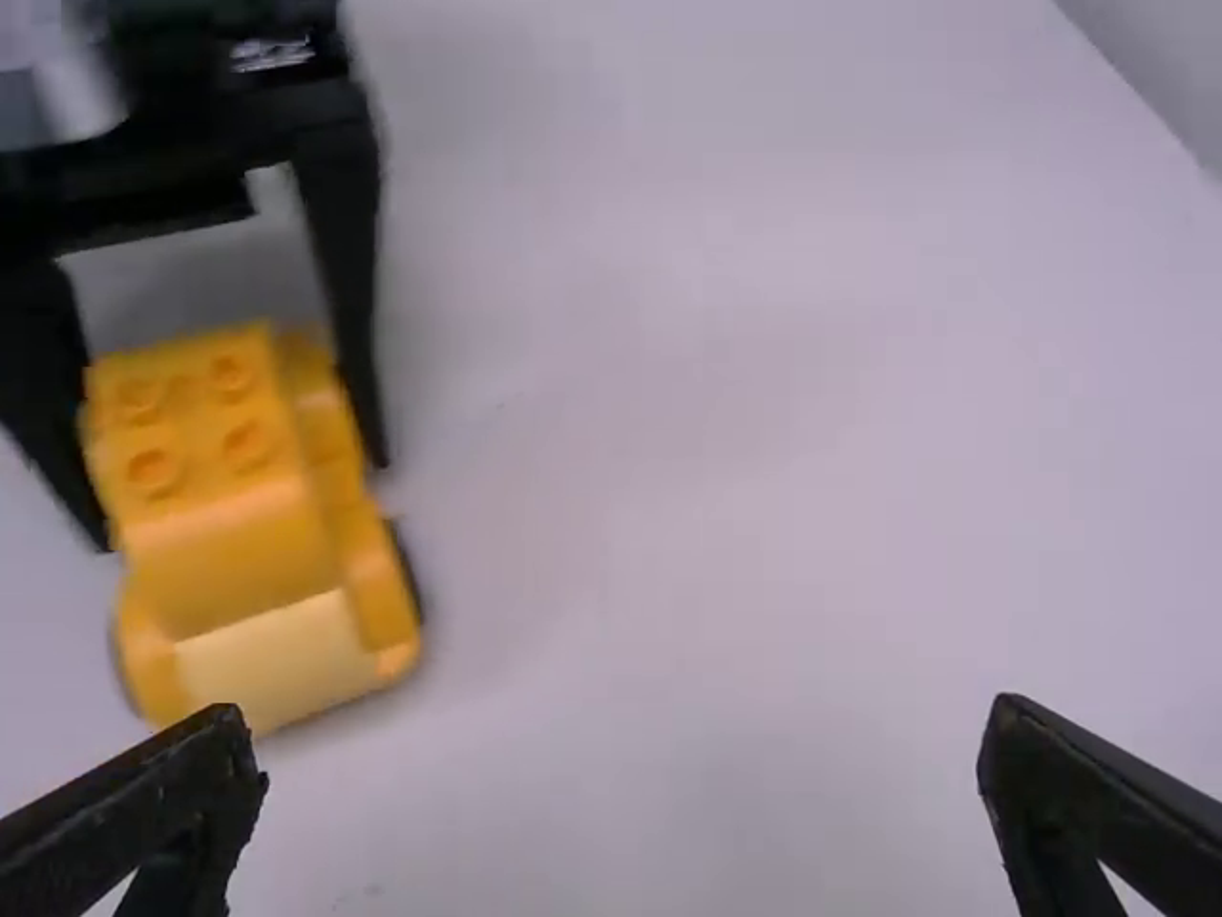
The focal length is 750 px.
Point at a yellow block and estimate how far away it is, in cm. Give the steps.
Position in the image: (264, 597)
Edge pixels: (200, 337), (287, 723)
Size in the image = sqrt((287 - 200)^2 + (723 - 337)^2) = 396 px
True size: about 8.3 cm
Depth = focal length * true size / size in the image = 750 * 8.3 / 396 = 15.7 cm
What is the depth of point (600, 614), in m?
0.195
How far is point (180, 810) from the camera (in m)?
0.080
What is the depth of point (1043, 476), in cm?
23.5
